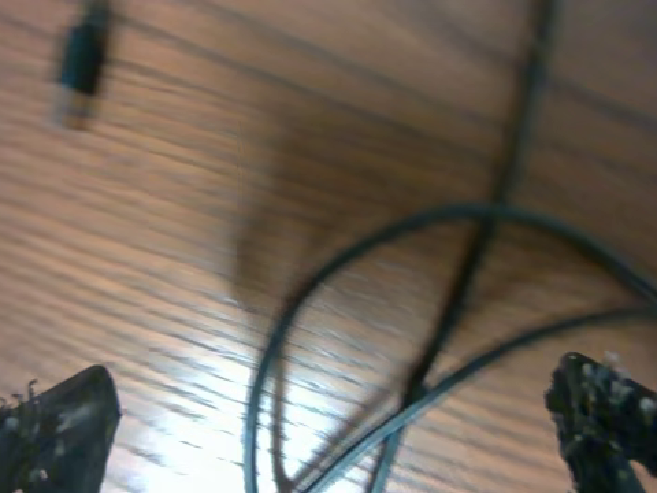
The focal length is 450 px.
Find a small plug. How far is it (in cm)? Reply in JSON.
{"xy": [85, 49], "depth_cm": 14.5}
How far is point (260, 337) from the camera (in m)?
0.142
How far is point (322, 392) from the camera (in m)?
0.141
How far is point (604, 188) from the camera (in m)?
0.131
